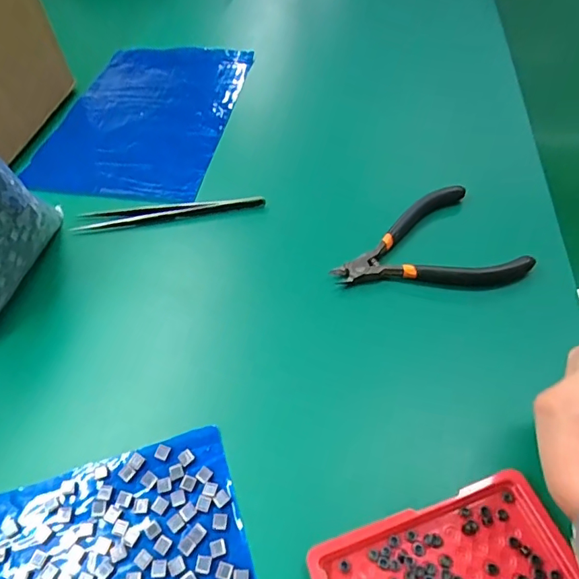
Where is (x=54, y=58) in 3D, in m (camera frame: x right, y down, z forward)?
(-0.205, -0.201, 0.417)

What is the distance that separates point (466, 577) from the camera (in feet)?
0.63

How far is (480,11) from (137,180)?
26.2cm

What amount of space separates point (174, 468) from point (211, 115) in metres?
0.31

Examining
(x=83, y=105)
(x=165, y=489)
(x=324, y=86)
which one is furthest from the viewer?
(x=324, y=86)

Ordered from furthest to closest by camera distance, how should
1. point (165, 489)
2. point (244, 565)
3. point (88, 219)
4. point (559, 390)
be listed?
point (88, 219) > point (165, 489) > point (244, 565) > point (559, 390)

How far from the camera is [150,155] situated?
1.264ft

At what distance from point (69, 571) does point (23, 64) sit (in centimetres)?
37.1

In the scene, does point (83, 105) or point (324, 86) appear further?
point (324, 86)

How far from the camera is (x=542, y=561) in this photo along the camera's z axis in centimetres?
19.4

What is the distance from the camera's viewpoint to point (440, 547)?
0.655ft

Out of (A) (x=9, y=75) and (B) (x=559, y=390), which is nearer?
(B) (x=559, y=390)

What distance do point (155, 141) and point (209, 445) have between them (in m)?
0.27

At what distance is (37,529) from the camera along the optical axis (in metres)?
0.21

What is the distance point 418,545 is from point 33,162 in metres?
0.38

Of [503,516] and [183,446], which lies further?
[183,446]

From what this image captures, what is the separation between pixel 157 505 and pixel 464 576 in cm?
13.3

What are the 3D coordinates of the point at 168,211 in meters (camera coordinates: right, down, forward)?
(-0.084, -0.055, 0.334)

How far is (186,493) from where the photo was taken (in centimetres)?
21.8

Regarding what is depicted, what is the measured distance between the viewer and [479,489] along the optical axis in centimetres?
21.2

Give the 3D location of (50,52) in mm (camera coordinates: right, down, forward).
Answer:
(-206, -204, 412)

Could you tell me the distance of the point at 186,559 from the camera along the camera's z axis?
7.90 inches

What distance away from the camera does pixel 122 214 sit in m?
0.34
